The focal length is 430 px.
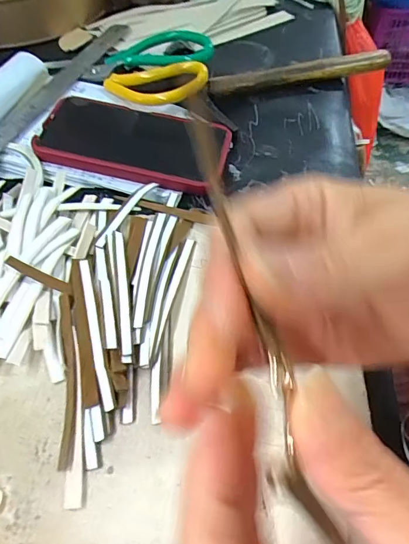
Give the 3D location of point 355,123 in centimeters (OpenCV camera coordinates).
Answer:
(24.9, -24.5, 70.8)

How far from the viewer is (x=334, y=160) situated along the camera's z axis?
0.388 m

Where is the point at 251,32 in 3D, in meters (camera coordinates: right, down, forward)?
(0.058, -0.300, 0.540)

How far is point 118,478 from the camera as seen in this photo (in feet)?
0.705

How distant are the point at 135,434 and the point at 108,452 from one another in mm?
16

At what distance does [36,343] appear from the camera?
0.243 m

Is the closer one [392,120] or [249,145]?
[249,145]

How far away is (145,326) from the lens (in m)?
0.254

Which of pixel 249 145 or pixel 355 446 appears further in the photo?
pixel 249 145

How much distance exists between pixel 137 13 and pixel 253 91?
22.9 cm

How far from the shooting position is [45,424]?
23.1cm

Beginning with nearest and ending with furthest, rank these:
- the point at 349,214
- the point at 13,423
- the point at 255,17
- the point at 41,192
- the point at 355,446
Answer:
the point at 355,446, the point at 349,214, the point at 13,423, the point at 41,192, the point at 255,17

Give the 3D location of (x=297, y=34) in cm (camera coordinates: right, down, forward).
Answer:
(11.7, -29.7, 53.8)

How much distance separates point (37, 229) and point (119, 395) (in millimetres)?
130

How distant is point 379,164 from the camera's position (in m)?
1.551

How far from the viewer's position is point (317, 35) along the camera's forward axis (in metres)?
0.541

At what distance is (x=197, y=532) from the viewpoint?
3.60 inches

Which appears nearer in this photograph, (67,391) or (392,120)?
(67,391)

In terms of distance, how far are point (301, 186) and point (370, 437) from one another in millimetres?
82

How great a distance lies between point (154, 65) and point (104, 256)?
0.837 feet

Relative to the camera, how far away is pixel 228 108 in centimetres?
42.5

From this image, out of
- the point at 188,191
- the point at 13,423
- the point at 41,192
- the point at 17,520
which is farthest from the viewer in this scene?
the point at 188,191

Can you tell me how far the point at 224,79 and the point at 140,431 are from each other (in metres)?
0.353
